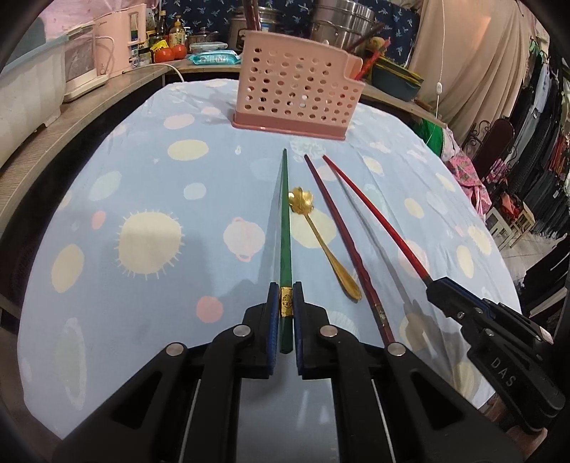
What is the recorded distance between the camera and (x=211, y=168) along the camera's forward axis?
0.225 m

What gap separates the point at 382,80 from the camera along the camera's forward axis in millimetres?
685

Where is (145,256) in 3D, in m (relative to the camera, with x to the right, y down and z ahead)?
(-0.112, 0.021, 0.149)

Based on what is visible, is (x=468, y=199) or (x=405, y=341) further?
(x=468, y=199)

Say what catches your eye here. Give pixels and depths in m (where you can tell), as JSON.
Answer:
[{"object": "wooden counter", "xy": [71, 118]}, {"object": "gold spoon", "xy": [321, 242], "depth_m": 0.192}, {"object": "pink perforated utensil basket", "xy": [298, 96], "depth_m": 0.263}, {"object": "grey bin", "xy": [25, 96]}, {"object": "pink kettle", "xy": [119, 43]}, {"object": "green chopstick", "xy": [285, 228]}]

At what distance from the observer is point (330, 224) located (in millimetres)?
208

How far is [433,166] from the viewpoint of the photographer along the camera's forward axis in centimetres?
37.2

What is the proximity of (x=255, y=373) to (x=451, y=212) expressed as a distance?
362mm

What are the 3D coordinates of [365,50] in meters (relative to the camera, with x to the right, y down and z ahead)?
(0.354, -0.806, 0.677)

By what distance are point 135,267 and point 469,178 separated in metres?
1.274

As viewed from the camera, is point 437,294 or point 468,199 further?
point 468,199

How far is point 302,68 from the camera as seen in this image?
230mm

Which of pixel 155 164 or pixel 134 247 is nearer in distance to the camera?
pixel 134 247

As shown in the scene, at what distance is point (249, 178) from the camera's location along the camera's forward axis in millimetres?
226

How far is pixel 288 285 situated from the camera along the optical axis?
12.9 cm

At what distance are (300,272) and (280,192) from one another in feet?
0.295

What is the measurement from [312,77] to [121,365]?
367 mm

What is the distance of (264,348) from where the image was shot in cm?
6.9
